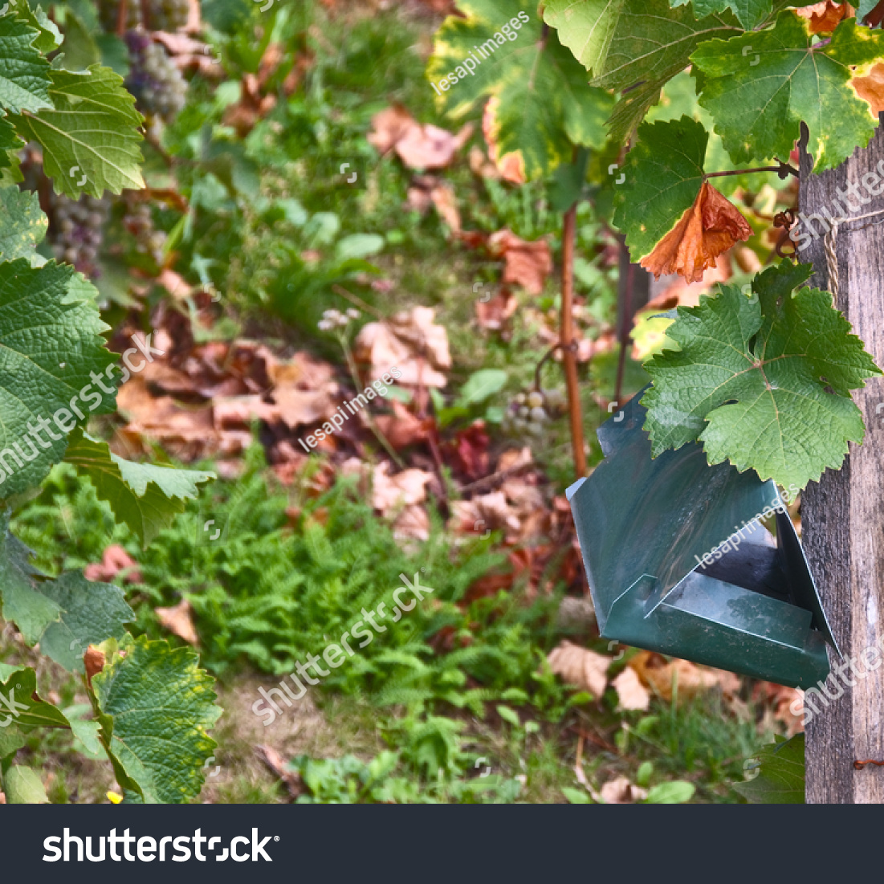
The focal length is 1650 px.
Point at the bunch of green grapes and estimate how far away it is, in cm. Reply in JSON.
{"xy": [153, 77], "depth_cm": 185.1}
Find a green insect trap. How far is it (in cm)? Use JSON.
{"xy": [698, 559], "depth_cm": 96.8}
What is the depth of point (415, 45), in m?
2.58
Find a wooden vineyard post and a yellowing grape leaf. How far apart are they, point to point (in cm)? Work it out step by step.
Wooden vineyard post: at (864, 476), depth ≈ 101.0 cm
Yellowing grape leaf: at (799, 88), depth ≈ 93.4 cm
Offset in the image plane ≈ 22.7 cm
Depth offset = 101.0 - 93.4 = 7.6 cm
Distance = √(offset in the image plane² + depth offset²) = √(22.7² + 7.6²) = 23.9 cm
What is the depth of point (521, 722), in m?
1.77
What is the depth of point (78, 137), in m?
1.18
